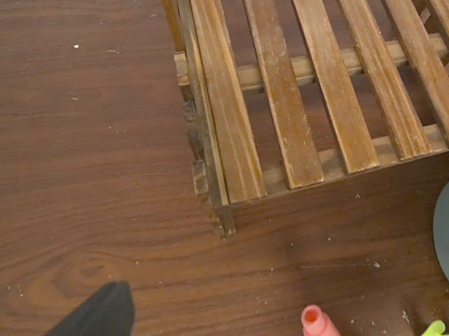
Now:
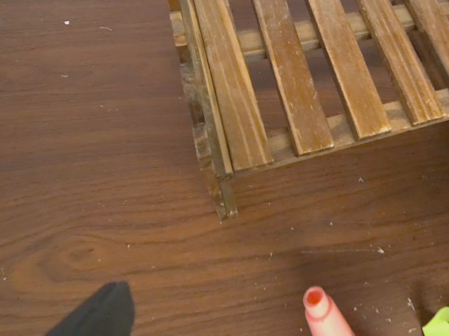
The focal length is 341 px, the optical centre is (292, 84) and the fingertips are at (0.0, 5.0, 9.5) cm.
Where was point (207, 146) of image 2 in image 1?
[204, 182]
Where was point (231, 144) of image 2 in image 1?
[228, 178]
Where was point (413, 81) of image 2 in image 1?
[402, 118]
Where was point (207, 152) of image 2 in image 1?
[204, 188]
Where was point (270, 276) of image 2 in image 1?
[271, 290]
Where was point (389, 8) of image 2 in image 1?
[382, 45]
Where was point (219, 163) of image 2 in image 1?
[216, 196]
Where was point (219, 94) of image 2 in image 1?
[218, 129]
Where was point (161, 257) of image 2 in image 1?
[168, 273]
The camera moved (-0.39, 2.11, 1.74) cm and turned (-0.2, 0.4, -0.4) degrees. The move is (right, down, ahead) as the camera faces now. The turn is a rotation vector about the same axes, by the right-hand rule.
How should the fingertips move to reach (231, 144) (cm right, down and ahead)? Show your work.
In image 1: (228, 178)
Lens distortion: small, but non-square pixels can throw off triangulation
Depth by eye ≈ 19.9 cm
Right of the camera ≈ -3.5 cm
Down from the camera ≈ 3.3 cm
Offset = (right, down, depth) − fingertips = (-3.5, 3.3, 19.9) − (0.0, 5.0, 9.5) = (-3.5, -1.7, 10.4) cm
Between the fingers? no
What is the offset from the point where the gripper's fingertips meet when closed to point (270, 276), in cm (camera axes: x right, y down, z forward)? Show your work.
In image 1: (271, 290)
Lens distortion: small, but non-square pixels can throw off triangulation
Depth by eye ≈ 31.7 cm
Right of the camera ≈ -2.0 cm
Down from the camera ≈ 16.7 cm
Offset = (right, down, depth) − fingertips = (-2.0, 16.7, 31.7) − (0.0, 5.0, 9.5) = (-2.0, 11.7, 22.2) cm
Between the fingers? no
